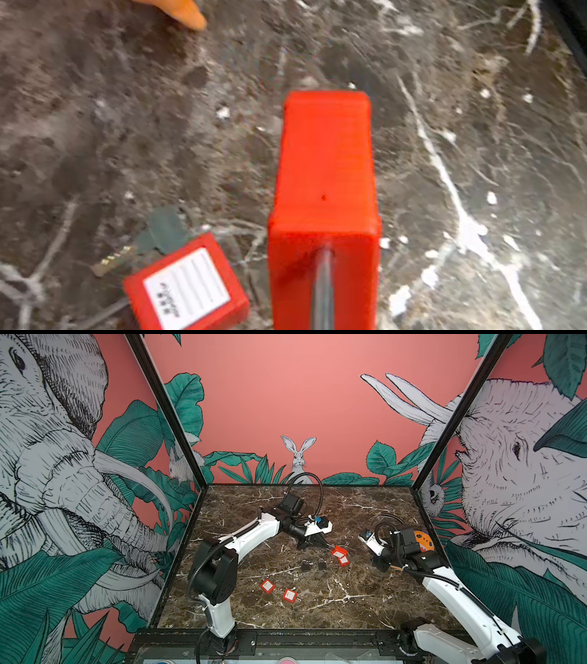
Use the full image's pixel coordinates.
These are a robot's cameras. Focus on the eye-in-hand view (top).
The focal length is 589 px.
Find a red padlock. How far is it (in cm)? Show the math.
Pixel: (324, 241)
Endpoints: (268, 230), (381, 230)
Size in pixels = 381 - 268 = 113 px
Physical size ~ 2.0 cm
Distance from the camera = focal length * physical size / size in pixels = 589 * 2.0 / 113 = 10.4 cm
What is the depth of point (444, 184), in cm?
32.7
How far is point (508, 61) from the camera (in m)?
0.379
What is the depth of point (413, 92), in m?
0.360
